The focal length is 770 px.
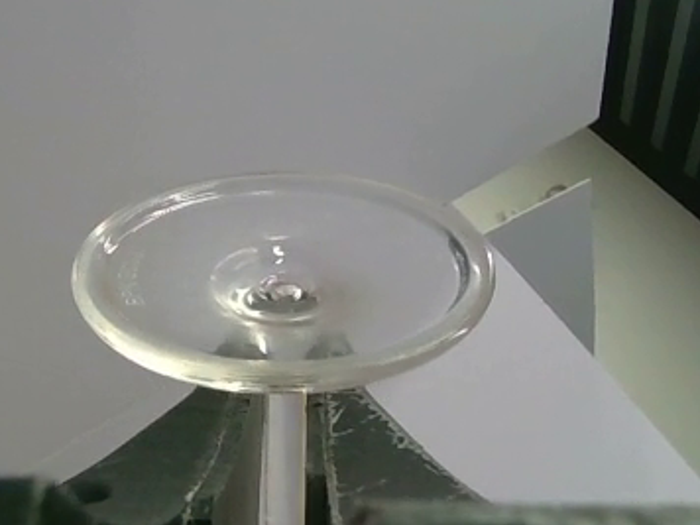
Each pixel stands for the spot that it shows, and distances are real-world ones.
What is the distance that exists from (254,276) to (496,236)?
122.0 centimetres

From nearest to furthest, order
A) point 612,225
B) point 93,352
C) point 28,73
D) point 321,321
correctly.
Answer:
point 321,321
point 28,73
point 93,352
point 612,225

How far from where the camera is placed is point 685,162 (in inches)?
97.01

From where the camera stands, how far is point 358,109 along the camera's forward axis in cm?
91.3

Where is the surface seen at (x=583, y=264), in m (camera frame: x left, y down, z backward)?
(-0.447, 0.002, -1.482)

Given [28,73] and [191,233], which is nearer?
[191,233]

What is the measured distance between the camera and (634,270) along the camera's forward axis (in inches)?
96.60

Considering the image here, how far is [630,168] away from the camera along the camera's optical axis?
2677 millimetres

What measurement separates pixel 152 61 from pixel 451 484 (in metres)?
0.708

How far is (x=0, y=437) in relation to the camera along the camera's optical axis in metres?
0.985

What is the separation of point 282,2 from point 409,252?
0.682m

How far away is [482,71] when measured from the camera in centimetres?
98.6

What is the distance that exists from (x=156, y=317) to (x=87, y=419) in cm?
102.2

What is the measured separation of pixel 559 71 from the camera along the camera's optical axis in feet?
3.497

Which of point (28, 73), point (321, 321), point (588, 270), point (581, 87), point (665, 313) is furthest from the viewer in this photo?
point (665, 313)

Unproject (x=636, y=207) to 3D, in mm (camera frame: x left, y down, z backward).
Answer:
(-963, -188, -2588)

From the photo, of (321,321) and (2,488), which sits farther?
(321,321)

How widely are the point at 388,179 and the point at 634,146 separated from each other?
187.7 centimetres

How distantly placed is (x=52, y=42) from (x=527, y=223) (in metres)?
0.888

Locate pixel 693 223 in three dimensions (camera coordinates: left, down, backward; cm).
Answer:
(-112.3, -13.1, -251.9)

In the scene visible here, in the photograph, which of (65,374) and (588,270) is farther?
(588,270)

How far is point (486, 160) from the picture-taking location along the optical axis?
1119mm

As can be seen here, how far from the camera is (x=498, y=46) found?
964 millimetres
